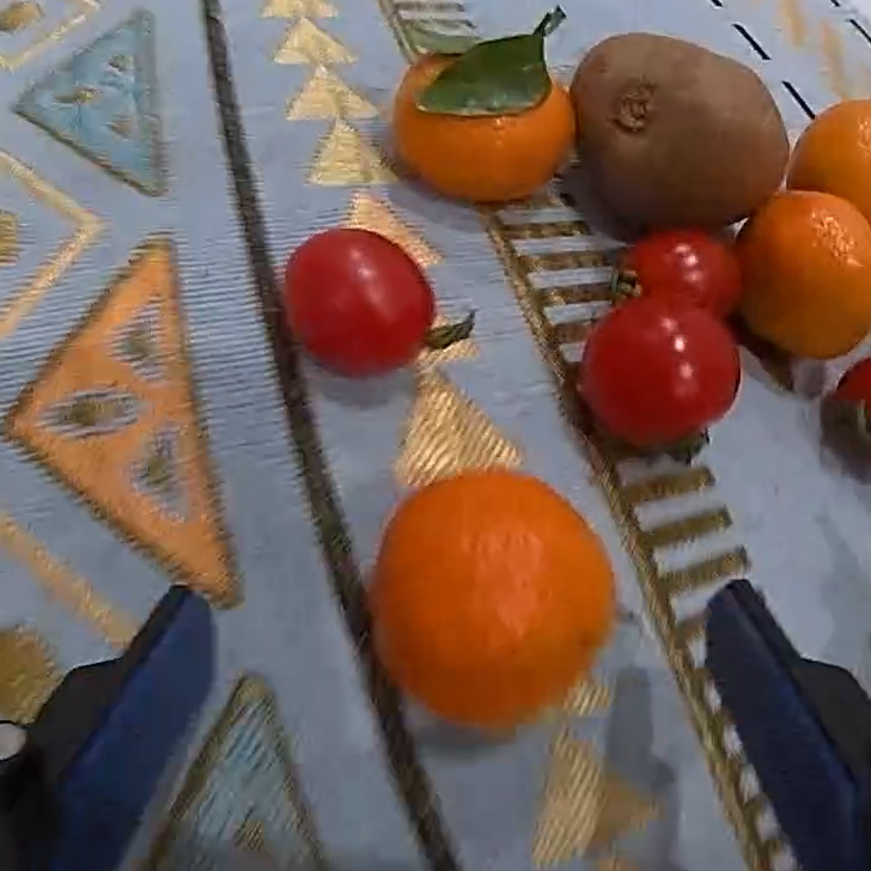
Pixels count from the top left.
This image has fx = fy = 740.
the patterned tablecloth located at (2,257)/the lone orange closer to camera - The lone orange
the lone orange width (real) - 1.5 in
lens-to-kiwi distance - 6.5 in
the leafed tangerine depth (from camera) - 6.5 in
